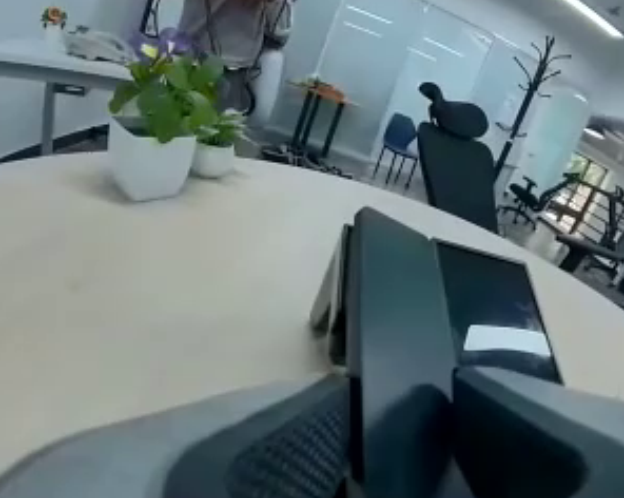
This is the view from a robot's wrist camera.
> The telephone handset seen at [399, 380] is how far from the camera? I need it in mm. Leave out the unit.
104
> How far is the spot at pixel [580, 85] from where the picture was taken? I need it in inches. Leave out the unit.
135.8
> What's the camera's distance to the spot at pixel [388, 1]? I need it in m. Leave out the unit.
3.331
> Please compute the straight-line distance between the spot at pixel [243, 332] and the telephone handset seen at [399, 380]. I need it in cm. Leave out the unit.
12.8
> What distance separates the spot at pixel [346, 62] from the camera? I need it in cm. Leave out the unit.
375.1
